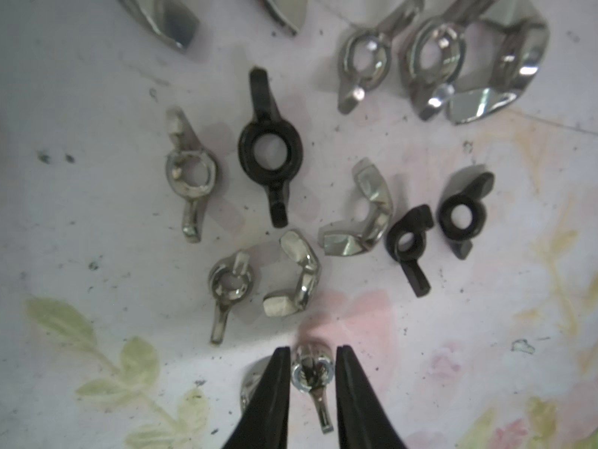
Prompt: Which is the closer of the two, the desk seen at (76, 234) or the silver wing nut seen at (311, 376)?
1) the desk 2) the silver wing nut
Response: 1

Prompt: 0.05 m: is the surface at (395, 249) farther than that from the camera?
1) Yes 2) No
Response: 1

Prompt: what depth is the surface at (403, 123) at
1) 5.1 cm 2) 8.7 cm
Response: 2

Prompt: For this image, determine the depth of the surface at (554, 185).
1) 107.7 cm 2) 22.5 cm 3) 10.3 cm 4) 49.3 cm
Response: 3

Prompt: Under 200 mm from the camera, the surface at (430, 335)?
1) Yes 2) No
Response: 1

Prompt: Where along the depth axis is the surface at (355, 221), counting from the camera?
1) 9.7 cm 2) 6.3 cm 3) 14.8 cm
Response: 1

